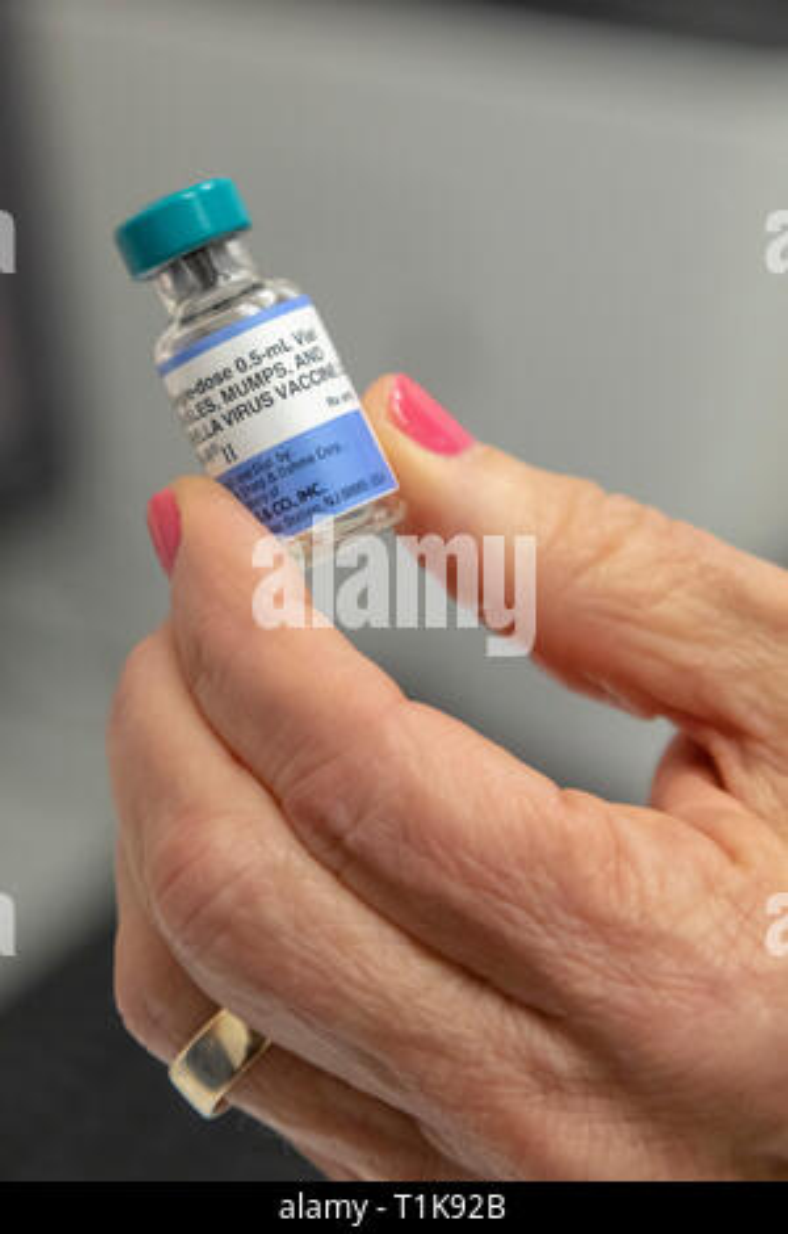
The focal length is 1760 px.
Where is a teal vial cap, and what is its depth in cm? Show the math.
Location: (179, 224)
Edges: (122, 253), (240, 195)
Span in pixels = √((240 - 122)² + (253 - 195)²) = 131 px
Real span ≈ 1.3 cm
Depth = focal length · real span / span in pixels = 1760 · 1.3 / 131 = 17.5 cm
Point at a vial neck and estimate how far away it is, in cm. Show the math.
Location: (206, 279)
Edges: (161, 297), (250, 258)
Span in pixels = √((250 - 161)² + (297 - 258)²) = 97 px
Real span ≈ 1.0 cm
Depth = focal length · real span / span in pixels = 1760 · 1.0 / 97 = 18.1 cm
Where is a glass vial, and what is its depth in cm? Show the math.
Location: (258, 376)
Edges: (158, 200), (348, 536)
Span in pixels = √((348 - 158)² + (536 - 200)²) = 386 px
Real span ≈ 3.9 cm
Depth = focal length · real span / span in pixels = 1760 · 3.9 / 386 = 17.8 cm
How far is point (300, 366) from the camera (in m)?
0.175
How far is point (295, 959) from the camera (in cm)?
16.8
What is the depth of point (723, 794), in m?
0.185
